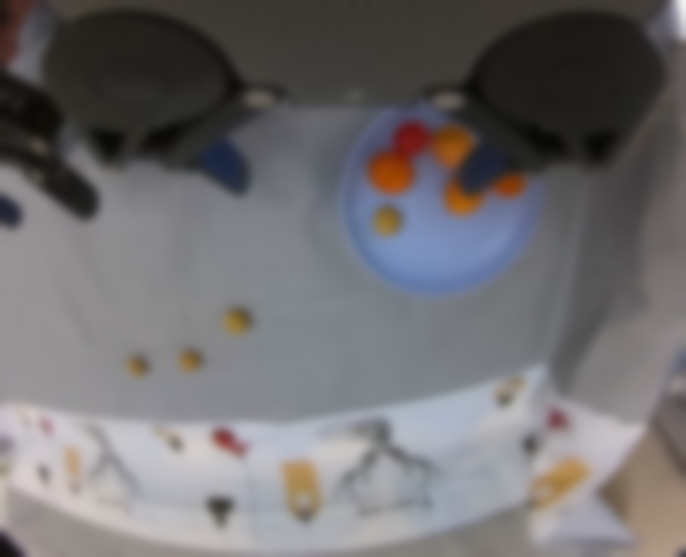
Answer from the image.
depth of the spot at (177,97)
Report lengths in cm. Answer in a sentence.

From where the picture was taken, the spot at (177,97) is about 5.5 centimeters away.

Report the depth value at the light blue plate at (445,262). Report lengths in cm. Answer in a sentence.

The depth of the light blue plate at (445,262) is 30.4 centimeters.

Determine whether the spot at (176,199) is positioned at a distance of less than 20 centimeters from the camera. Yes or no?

no

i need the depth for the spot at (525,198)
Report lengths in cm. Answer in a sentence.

By my estimate, the spot at (525,198) is 26.9 centimeters from the camera.

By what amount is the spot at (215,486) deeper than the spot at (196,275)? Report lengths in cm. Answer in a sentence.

Behind the spot at (196,275), at a greater camera distance, sits the spot at (215,486), by 14.7 centimeters.

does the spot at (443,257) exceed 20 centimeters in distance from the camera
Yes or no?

yes

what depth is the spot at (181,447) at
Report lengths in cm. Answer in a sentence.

Along the camera's viewing axis, the spot at (181,447) is 46.2 centimeters out.

